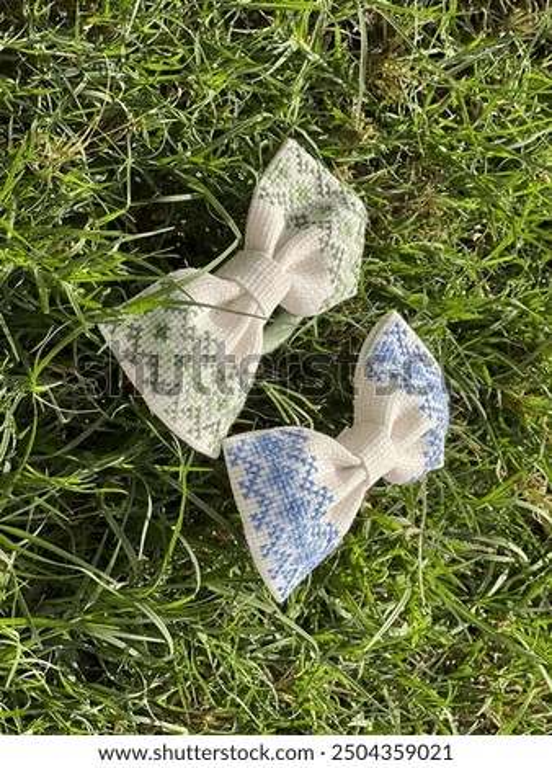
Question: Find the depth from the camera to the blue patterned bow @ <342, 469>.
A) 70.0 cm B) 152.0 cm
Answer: A

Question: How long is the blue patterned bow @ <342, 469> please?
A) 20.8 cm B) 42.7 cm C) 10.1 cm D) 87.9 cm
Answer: C

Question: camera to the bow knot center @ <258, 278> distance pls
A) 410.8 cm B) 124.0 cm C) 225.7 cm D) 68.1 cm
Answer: D

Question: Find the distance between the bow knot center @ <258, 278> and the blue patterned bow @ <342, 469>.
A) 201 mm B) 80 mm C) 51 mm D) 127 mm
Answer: B

